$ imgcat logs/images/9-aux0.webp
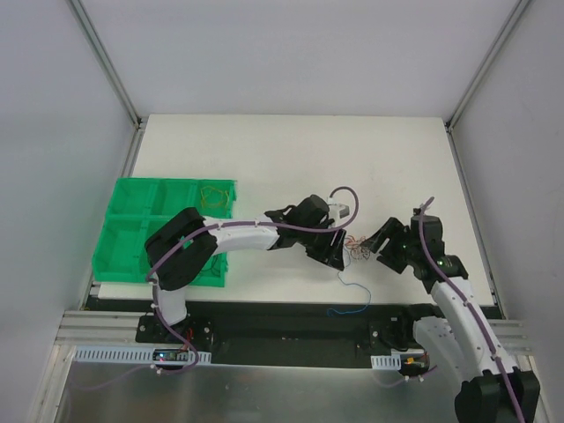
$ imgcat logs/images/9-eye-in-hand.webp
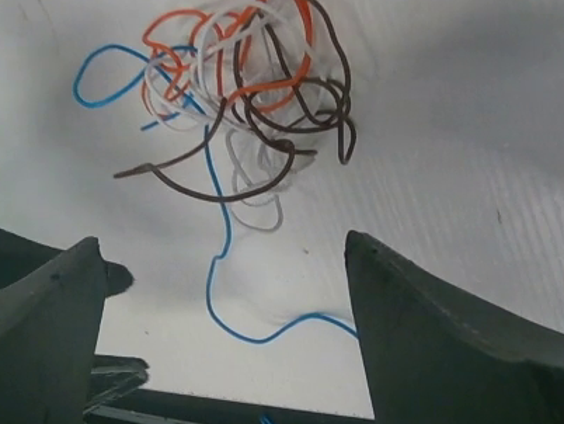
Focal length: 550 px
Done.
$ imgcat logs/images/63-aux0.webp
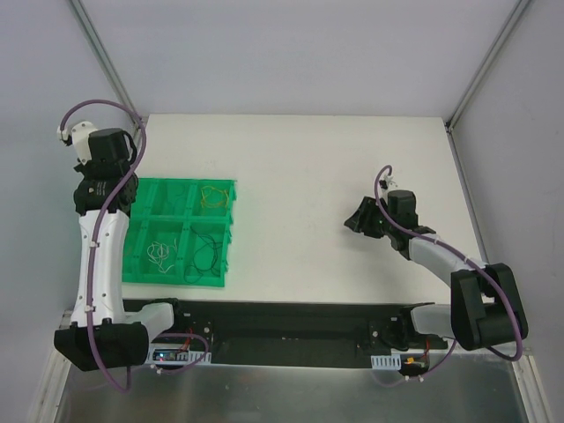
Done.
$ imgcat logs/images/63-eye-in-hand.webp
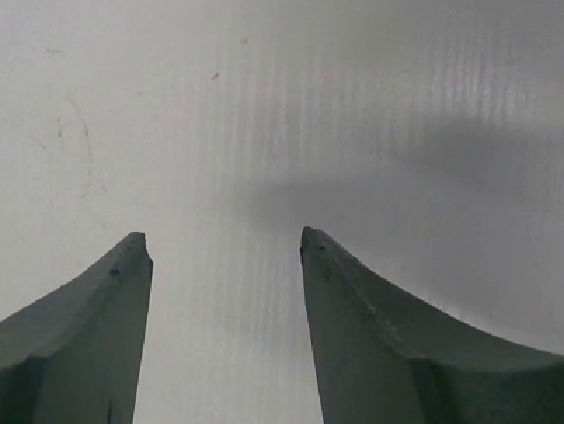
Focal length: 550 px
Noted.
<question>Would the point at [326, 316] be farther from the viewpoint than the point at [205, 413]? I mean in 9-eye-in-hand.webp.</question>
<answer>no</answer>
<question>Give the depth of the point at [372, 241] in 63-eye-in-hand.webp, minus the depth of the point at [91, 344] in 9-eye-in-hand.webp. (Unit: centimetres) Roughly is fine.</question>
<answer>5</answer>
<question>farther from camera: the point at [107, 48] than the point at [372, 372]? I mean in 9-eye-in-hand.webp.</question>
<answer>yes</answer>
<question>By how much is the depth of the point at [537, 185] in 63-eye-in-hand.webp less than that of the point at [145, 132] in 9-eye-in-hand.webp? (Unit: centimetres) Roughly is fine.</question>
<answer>10</answer>
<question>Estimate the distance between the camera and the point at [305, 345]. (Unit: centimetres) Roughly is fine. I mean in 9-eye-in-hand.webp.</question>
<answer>26</answer>
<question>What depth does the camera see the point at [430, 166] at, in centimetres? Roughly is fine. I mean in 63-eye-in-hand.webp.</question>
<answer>17</answer>
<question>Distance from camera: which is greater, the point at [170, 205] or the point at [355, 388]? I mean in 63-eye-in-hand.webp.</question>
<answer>point at [170, 205]</answer>
